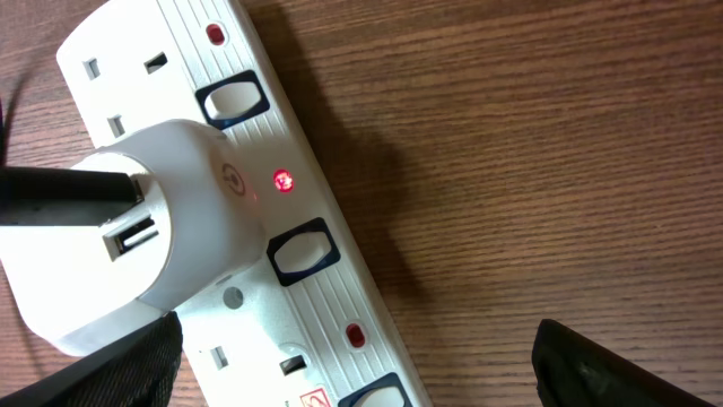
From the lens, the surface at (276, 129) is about 119mm away.
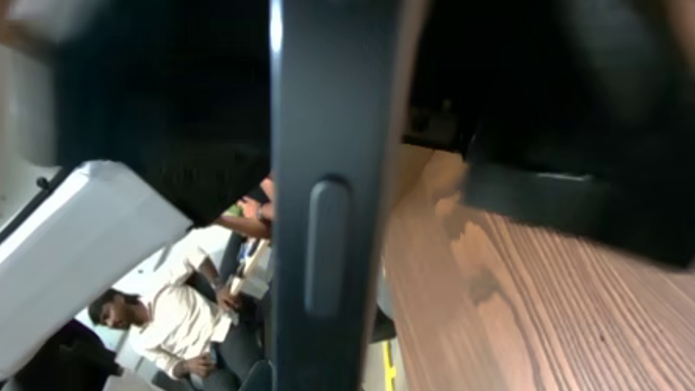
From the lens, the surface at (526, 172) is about 112mm away.
